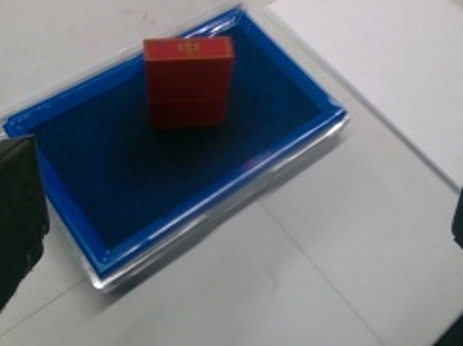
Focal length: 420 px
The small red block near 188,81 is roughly 33 mm across.
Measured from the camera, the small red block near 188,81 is 163 mm away.
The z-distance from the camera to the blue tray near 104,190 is 169 mm.
